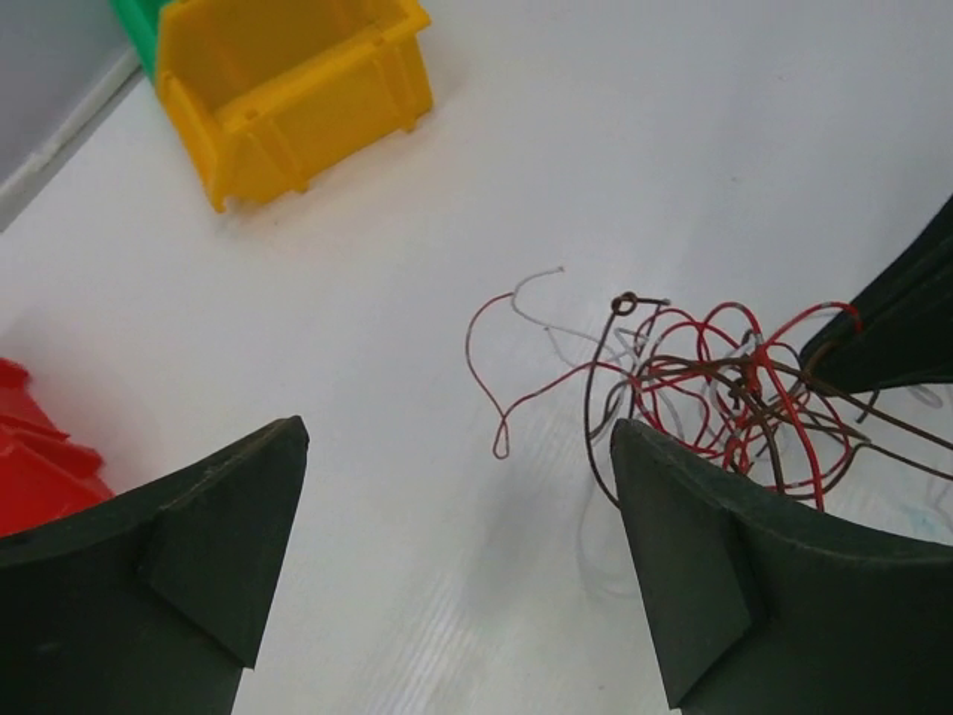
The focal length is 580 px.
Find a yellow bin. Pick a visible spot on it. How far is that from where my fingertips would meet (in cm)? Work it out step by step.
Where the fingertips would meet: pixel (457, 429), depth ~ 14.9 cm
Yellow bin: pixel (306, 58), depth ~ 44.8 cm
Ahead = object depth - fingertip depth = 44.8 - 14.9 = 29.9 cm
Right of the fingertips ~ -13.0 cm
Down from the fingertips ~ -25.4 cm
Straight-line distance = sqrt(ahead**2 + right**2 + down**2) = sqrt(29.9**2 + (-13.0)**2 + (-25.4)**2) = 41.3 cm
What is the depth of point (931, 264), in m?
0.151
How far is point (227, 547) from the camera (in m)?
0.105
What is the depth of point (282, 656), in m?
0.310
